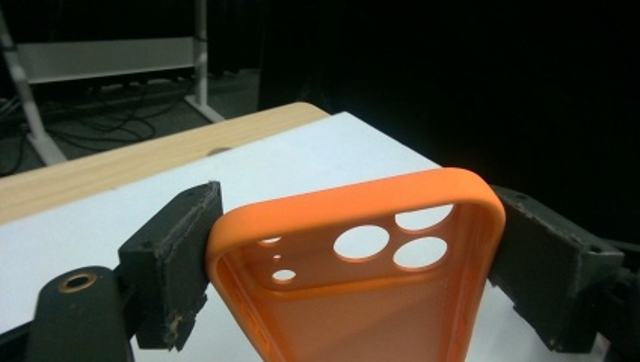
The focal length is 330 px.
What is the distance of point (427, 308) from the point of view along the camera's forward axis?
0.100 m

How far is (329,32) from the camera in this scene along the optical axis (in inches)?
54.94

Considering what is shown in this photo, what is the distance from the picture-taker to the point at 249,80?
2.268 metres

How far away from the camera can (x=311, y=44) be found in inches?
60.46

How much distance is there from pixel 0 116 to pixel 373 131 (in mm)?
1705

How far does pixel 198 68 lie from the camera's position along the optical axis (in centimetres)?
167.3

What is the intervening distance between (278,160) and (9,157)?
140.2cm

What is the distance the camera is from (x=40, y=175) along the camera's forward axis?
36.0 cm

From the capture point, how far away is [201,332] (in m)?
0.245

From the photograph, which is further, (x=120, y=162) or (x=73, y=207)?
(x=120, y=162)

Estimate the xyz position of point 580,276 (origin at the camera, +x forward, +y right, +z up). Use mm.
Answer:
(62, 50, -18)

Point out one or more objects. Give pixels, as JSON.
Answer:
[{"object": "case", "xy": [355, 278]}]

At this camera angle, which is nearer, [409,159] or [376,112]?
[409,159]

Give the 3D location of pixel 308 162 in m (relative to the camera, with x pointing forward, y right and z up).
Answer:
(0.446, -0.016, 0.026)

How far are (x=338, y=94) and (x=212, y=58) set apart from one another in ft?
3.722

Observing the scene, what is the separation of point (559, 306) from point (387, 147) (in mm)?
463

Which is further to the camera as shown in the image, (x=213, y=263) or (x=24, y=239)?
(x=24, y=239)

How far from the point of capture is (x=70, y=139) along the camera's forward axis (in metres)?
1.402
